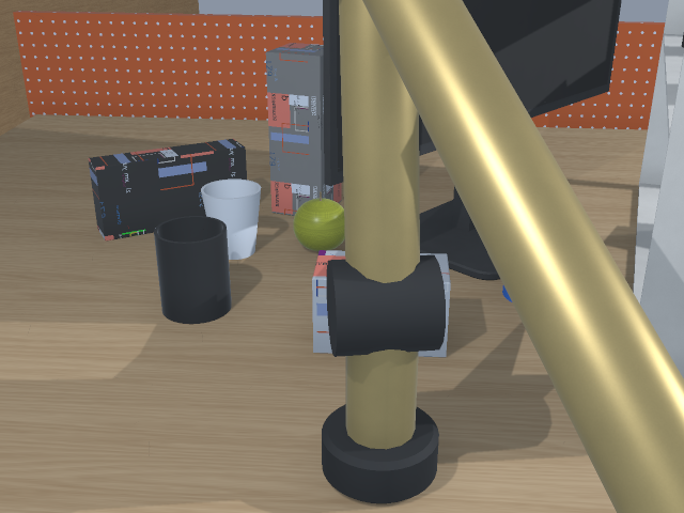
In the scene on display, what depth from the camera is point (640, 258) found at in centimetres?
88.3

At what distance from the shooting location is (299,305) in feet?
2.606

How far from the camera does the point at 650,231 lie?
95.2 cm

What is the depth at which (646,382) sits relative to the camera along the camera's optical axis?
30.5cm

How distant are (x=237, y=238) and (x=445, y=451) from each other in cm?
38.3

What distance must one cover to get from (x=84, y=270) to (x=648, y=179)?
74.9cm

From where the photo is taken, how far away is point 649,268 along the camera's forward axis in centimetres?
63.3

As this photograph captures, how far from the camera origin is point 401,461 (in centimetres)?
52.4

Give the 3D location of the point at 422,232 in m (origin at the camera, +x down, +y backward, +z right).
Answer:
(-0.028, -0.937, 0.094)

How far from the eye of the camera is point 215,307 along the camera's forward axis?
0.762 metres

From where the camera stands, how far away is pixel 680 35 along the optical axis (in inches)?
39.89

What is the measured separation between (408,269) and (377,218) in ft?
0.126

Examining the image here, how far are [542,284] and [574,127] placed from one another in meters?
1.125

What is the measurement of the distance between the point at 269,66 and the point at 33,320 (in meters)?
0.391

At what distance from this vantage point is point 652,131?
1078mm

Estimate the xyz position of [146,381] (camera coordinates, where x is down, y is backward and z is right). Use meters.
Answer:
(0.104, -0.672, -0.162)

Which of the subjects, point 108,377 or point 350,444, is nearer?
point 350,444

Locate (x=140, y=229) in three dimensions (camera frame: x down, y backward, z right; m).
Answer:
(-0.032, -0.951, -0.237)

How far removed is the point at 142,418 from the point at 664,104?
31.38 inches
